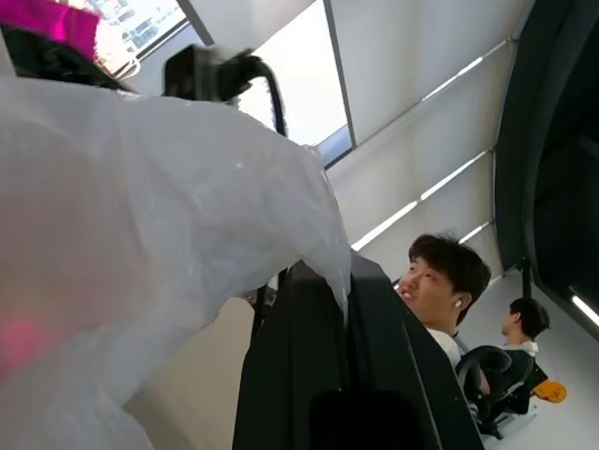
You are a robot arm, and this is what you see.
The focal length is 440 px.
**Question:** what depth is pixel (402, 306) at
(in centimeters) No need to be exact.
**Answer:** approx. 7 cm

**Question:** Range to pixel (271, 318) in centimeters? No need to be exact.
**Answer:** approx. 7 cm

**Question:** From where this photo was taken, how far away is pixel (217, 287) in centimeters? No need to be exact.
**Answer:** approx. 10 cm

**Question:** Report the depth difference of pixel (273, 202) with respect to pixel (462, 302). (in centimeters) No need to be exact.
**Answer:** approx. -94 cm

